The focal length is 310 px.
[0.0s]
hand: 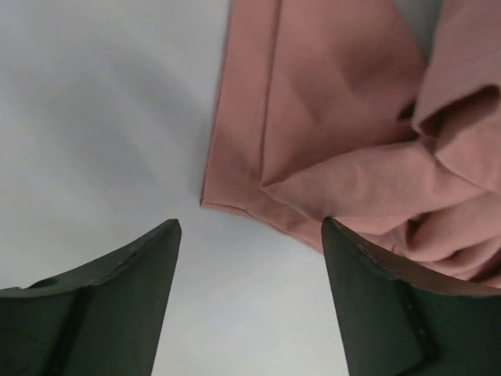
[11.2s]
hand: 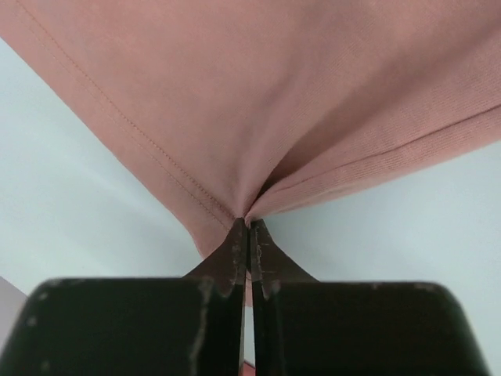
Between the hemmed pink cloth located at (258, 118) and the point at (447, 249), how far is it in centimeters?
9.4 cm.

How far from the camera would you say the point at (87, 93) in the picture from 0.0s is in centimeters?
14.5 cm.

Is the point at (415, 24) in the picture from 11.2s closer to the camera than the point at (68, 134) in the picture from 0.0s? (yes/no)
Yes.

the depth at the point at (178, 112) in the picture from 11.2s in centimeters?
14.0 cm.

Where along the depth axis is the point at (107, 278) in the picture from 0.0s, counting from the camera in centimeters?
7.8 cm.

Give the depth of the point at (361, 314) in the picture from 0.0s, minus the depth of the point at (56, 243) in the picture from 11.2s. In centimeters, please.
-15.2 cm.

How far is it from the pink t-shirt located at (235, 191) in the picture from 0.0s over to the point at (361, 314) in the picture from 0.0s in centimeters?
9.1 cm.

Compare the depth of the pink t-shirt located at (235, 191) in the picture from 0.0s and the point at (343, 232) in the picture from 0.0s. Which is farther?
The pink t-shirt located at (235, 191) in the picture from 0.0s.

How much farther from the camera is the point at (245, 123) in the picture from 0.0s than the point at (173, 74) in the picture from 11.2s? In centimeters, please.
2.1 cm.

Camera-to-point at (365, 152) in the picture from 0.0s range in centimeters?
13.2 cm.

